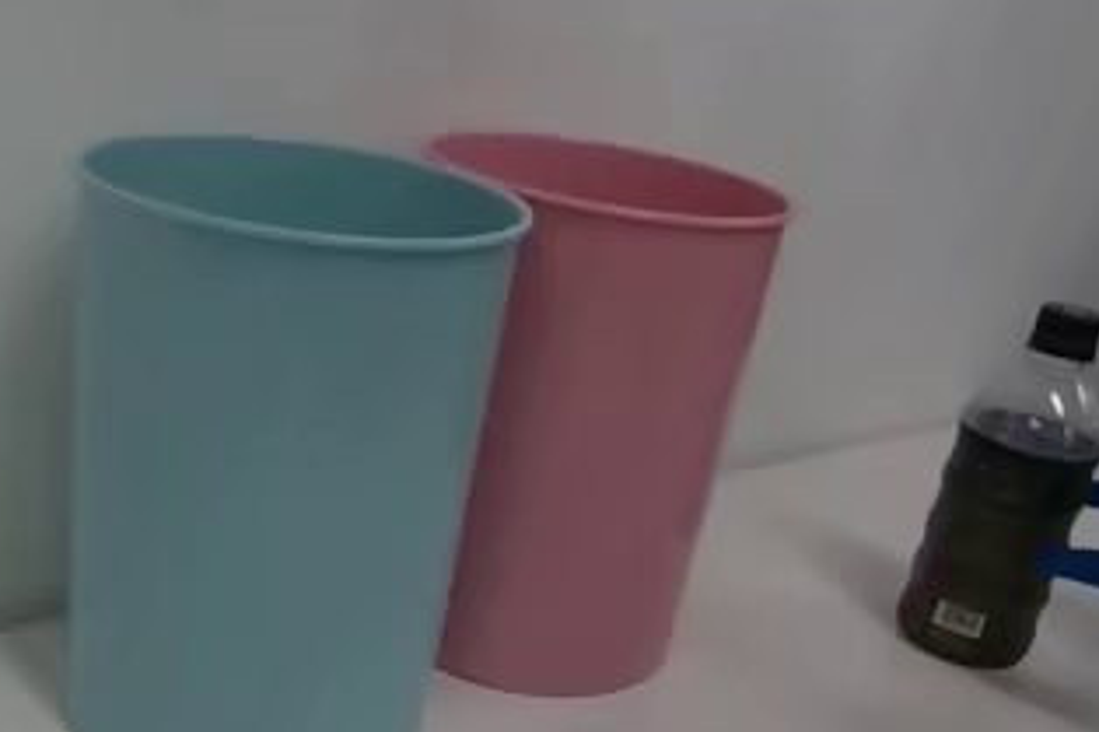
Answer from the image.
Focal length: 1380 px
Relative to the light blue bin at (278, 411), is steering to the right a move toward or away from it? Answer: away from
Which half of the frame is the better place to drop a tool that must not touch the light blue bin at (278, 411), right or left? Answer: right
